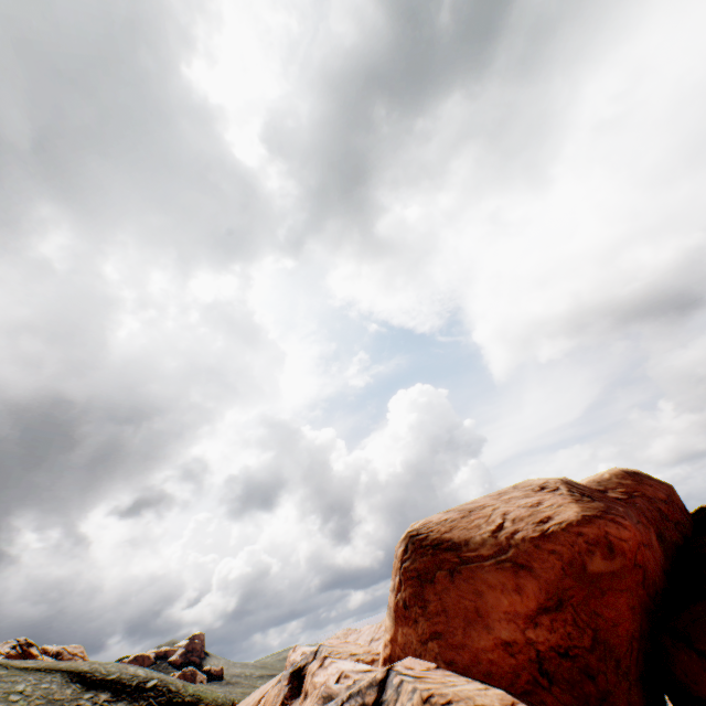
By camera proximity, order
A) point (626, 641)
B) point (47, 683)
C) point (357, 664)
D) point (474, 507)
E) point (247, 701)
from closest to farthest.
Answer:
point (626, 641) < point (357, 664) < point (474, 507) < point (247, 701) < point (47, 683)

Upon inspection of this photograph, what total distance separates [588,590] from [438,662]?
5.90 metres

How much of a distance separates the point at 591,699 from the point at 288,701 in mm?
18467

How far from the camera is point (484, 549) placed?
13750 millimetres

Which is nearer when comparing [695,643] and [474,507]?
[695,643]

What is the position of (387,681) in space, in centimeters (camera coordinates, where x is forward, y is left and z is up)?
(1155, -114, -1073)

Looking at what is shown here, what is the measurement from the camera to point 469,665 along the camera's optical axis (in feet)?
38.5

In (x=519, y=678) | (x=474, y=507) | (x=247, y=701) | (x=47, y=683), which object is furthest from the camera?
(x=47, y=683)

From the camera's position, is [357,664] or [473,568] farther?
[357,664]

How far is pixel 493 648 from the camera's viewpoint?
11.6 m

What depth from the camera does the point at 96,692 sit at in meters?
38.3

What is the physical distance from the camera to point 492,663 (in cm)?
1140

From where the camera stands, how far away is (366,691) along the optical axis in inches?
460

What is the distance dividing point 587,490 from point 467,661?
36.9ft

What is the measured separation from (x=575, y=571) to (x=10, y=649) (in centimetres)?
8704

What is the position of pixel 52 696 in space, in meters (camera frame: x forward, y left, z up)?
(36.22, 30.84, -35.26)

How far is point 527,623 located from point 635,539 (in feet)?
19.2

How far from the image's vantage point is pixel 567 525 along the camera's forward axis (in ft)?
44.3

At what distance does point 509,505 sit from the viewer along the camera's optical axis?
16359 millimetres

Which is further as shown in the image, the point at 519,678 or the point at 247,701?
the point at 247,701

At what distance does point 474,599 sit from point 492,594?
0.68 meters

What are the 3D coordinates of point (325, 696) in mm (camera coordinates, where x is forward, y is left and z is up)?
(12922, 989, -12579)

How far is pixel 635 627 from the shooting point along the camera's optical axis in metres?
12.3
